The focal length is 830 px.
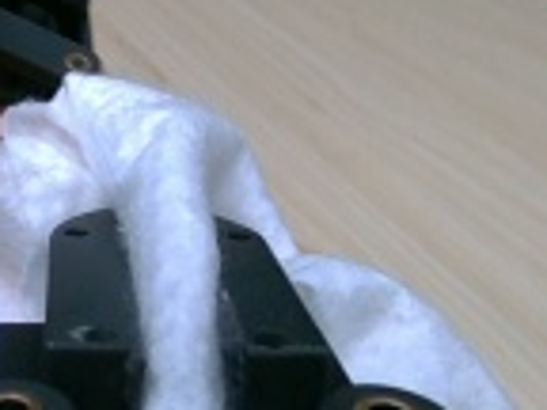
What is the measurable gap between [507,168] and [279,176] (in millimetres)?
101

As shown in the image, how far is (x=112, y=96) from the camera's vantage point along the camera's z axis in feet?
0.448

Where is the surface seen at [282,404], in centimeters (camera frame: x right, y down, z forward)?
(0.1, 1.8, 7.7)

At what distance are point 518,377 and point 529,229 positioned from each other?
0.280ft

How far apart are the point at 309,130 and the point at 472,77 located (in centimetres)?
10.8

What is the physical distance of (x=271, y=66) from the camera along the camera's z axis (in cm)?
45.8

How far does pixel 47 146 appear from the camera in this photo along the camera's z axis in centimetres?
13.2

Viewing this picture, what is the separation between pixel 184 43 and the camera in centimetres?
47.2

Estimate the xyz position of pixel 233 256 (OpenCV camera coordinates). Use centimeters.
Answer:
(-0.5, 0.6, 9.5)

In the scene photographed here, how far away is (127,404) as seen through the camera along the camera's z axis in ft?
0.245

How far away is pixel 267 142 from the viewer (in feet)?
1.303

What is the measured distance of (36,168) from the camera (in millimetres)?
124

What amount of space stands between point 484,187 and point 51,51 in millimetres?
253

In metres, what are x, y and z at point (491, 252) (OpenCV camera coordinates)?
(0.081, 0.019, 0.350)

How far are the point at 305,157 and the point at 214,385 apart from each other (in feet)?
1.022

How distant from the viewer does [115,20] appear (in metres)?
0.489

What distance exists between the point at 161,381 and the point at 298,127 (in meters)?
0.334

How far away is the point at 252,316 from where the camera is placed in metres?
0.082
